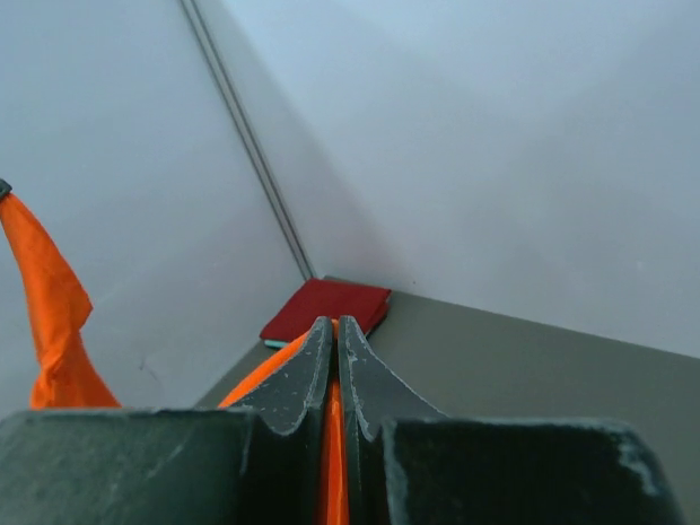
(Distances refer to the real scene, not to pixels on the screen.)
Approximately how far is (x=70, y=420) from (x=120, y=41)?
957 millimetres

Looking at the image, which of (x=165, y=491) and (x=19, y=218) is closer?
(x=165, y=491)

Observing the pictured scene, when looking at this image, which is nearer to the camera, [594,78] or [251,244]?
[594,78]

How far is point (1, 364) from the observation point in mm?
744

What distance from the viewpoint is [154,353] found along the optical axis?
0.94 metres

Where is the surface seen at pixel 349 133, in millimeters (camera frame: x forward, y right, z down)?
(842, -1, -244)

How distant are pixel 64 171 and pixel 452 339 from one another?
2.556 feet

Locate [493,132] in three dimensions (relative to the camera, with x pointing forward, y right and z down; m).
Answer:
(0.670, 0.218, -0.197)

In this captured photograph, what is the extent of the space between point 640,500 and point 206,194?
1019mm

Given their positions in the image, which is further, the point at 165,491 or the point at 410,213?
the point at 410,213

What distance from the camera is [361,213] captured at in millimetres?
965

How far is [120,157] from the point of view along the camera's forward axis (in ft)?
2.73

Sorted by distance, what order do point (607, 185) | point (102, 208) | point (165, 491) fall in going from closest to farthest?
point (165, 491) → point (607, 185) → point (102, 208)

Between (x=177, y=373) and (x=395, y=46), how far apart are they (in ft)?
2.65

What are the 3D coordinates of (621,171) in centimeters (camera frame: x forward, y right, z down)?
(59.4, 36.7, -12.4)

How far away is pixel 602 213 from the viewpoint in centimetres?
64.7

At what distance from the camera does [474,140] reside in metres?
0.70

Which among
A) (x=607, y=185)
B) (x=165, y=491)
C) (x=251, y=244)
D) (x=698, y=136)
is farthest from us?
(x=251, y=244)

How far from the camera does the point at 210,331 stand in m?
1.04

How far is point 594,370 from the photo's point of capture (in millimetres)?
732

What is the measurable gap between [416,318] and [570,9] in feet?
2.04

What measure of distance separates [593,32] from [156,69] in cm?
75.1

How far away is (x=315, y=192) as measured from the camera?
101.1cm
